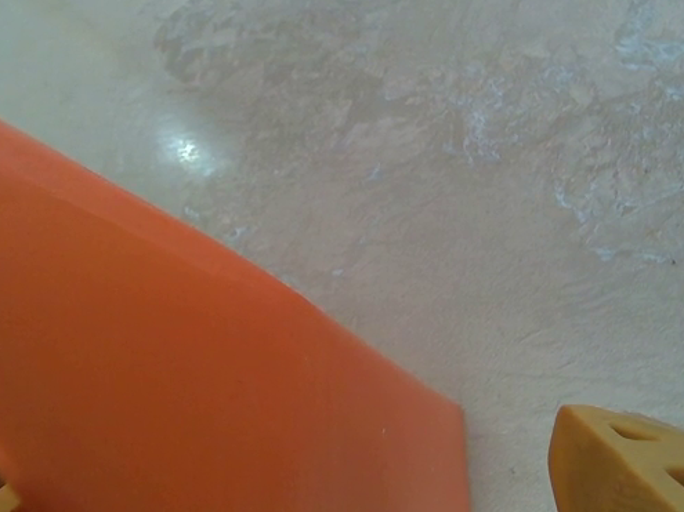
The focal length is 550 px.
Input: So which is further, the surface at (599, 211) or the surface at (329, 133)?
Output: the surface at (329, 133)
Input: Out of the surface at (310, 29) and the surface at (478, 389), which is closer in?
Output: the surface at (478, 389)
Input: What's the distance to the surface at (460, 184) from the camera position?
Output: approx. 25cm
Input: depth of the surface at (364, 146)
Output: approx. 27cm
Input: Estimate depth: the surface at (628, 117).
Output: approx. 23cm
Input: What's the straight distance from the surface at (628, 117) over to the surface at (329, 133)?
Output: approx. 14cm
